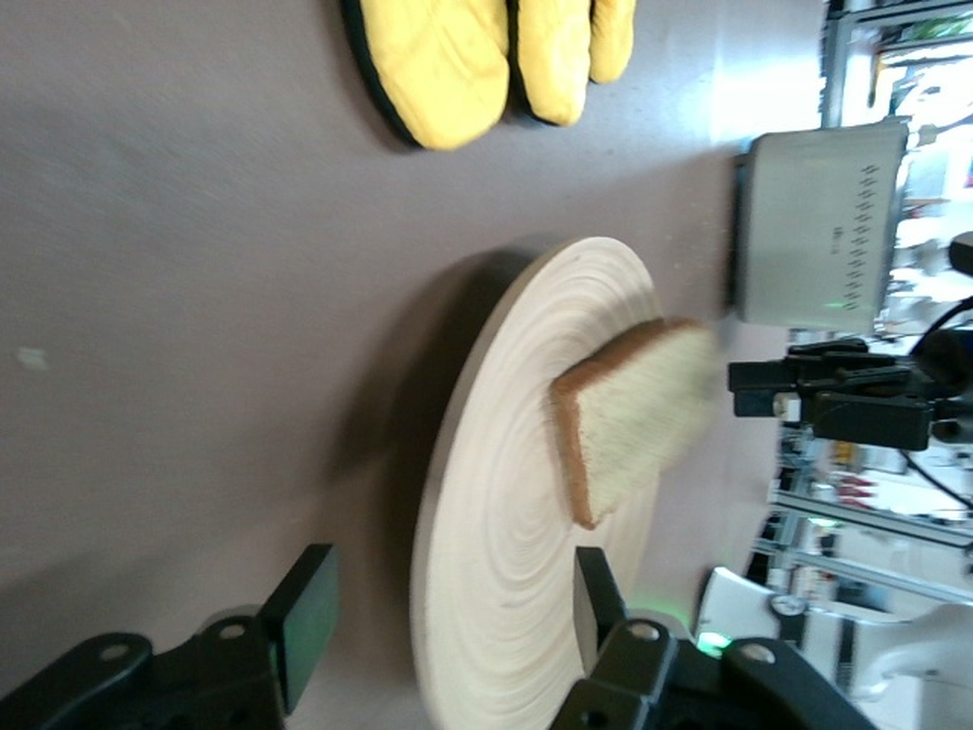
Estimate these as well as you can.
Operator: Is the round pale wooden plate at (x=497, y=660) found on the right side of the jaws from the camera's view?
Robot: Yes.
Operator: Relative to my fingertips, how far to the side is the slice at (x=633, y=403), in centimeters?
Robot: Best guess: 10.6 cm to the right.
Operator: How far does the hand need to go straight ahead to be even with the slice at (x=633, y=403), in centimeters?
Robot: Around 23.8 cm to go.
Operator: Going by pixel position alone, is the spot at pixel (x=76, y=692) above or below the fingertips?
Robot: In the frame, the spot at pixel (x=76, y=692) is below the fingertips.
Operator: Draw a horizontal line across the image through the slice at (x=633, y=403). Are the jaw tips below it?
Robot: Yes.
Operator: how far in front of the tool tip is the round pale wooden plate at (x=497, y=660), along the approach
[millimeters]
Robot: 152 mm more.
